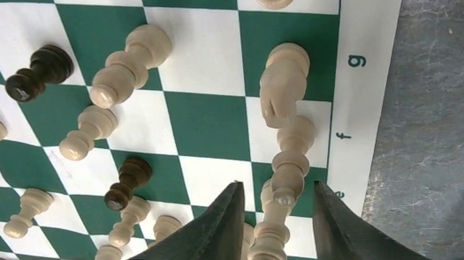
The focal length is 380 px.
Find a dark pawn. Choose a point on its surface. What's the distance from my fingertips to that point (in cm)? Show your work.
Where the fingertips would meet: pixel (277, 191), depth ~ 14.9 cm
Dark pawn: pixel (51, 65), depth ~ 15.6 cm
Ahead = object depth - fingertip depth = 15.6 - 14.9 = 0.7 cm
Right of the fingertips ~ -9.4 cm
Down from the fingertips ~ -5.1 cm
Total distance = sqrt(ahead**2 + right**2 + down**2) = sqrt(0.7**2 + (-9.4)**2 + (-5.1)**2) = 10.7 cm
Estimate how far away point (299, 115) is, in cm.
16.6
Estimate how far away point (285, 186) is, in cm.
14.4
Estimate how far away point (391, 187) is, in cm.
18.6
